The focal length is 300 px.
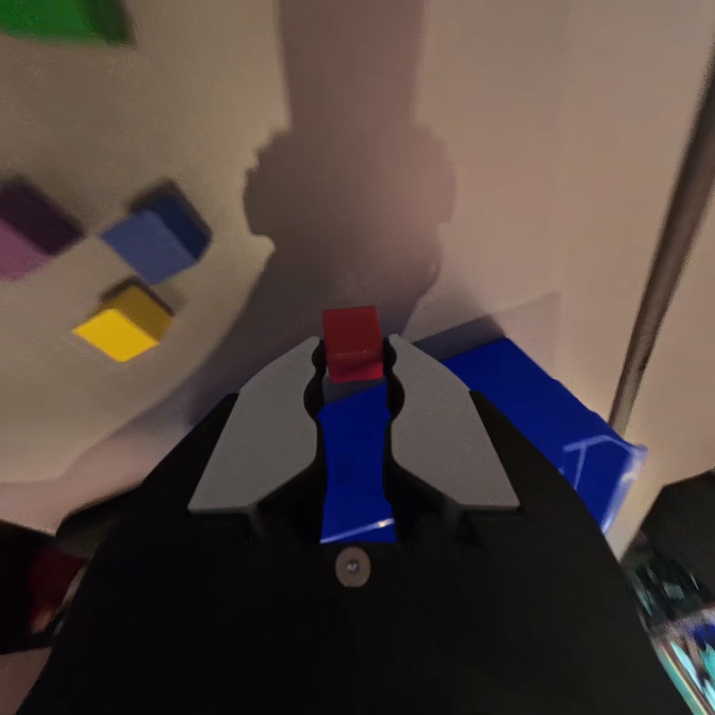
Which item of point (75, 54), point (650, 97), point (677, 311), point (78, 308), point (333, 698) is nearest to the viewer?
point (333, 698)

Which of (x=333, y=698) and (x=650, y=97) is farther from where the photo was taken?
(x=650, y=97)

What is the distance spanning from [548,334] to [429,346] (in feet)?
0.295

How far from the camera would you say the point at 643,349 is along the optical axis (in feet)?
0.809

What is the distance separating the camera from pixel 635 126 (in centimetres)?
13.8

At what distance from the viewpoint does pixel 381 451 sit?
18.4 cm

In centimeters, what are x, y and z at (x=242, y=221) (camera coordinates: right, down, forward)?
(-5.5, -6.5, 14.5)

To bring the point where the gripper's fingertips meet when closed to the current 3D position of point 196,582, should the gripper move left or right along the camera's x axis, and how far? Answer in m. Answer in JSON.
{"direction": "left", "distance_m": 0.025}

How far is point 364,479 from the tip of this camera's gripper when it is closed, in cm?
8.2

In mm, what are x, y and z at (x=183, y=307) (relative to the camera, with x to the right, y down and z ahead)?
(-99, -28, 170)

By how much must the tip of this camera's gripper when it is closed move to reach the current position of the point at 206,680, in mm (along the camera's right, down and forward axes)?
(-18, 48, -106)

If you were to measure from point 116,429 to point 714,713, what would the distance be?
6.351 meters

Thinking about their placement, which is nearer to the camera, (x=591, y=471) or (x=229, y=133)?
(x=229, y=133)

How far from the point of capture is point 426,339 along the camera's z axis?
8.25 inches

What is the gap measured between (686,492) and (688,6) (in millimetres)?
1034

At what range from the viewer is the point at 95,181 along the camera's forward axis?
12.6cm

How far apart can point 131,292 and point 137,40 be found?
0.099 meters

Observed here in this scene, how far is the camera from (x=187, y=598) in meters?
0.047

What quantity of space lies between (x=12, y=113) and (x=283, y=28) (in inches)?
4.10

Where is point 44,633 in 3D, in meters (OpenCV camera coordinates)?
(-1.274, 1.123, 1.220)

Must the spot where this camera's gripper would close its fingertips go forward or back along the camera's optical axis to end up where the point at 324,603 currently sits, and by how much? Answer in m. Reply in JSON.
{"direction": "back", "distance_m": 0.099}

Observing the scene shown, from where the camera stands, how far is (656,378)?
275mm

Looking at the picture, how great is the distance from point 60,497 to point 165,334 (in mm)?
234

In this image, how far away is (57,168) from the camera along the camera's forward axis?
0.122 metres

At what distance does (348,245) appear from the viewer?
0.522ft

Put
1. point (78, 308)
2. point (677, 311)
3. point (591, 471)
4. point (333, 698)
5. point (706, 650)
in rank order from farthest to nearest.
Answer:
point (706, 650) → point (677, 311) → point (591, 471) → point (78, 308) → point (333, 698)

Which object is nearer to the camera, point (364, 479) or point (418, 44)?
point (418, 44)
